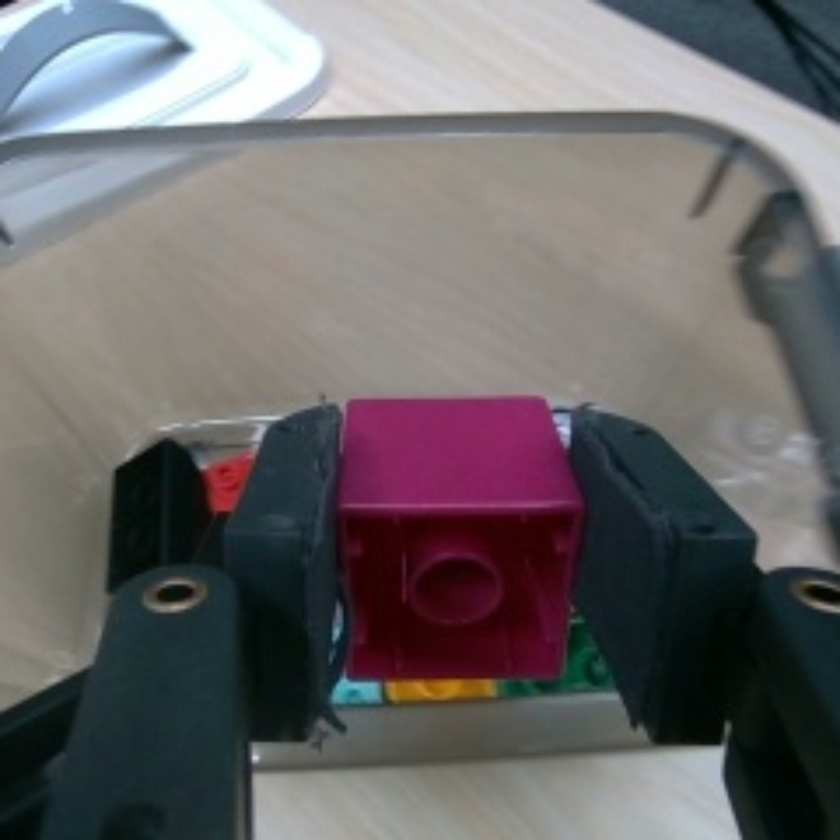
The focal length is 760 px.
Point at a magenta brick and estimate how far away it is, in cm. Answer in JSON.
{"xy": [460, 498], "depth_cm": 9.2}
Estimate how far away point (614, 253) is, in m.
0.24
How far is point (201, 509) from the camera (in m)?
0.26
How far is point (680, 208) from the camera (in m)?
0.22
